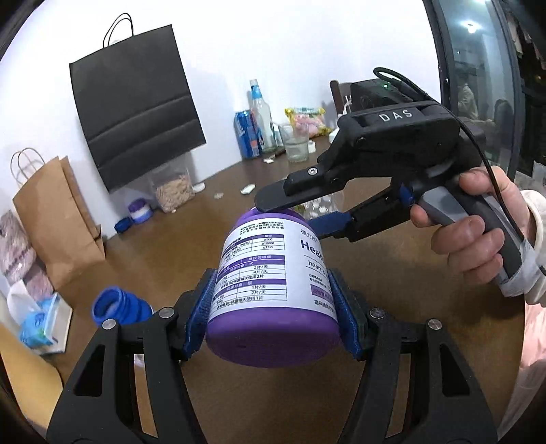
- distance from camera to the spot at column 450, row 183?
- 9.9 cm.
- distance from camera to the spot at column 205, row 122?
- 56.7 cm.
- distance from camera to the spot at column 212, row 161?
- 63.1 cm.
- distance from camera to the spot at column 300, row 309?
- 7.0 cm.
